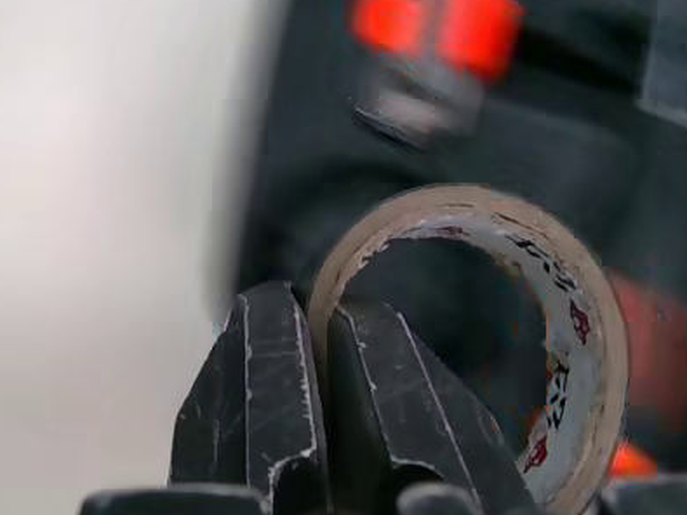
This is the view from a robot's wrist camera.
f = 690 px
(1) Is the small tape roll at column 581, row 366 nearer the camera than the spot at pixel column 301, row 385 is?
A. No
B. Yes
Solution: A.
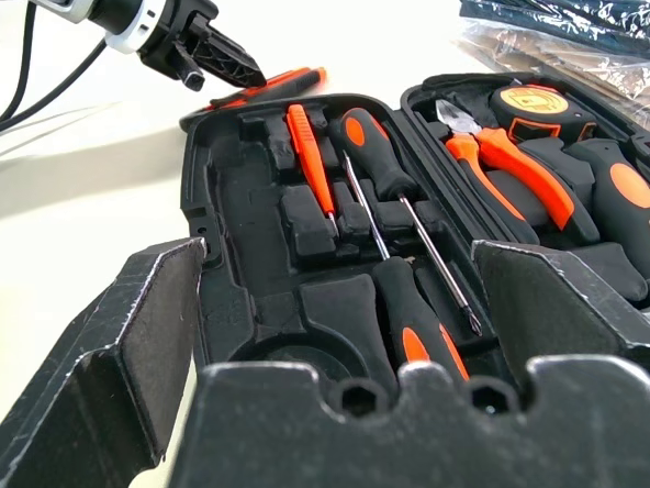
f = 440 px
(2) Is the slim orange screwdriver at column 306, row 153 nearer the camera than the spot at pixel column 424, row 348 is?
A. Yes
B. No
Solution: B.
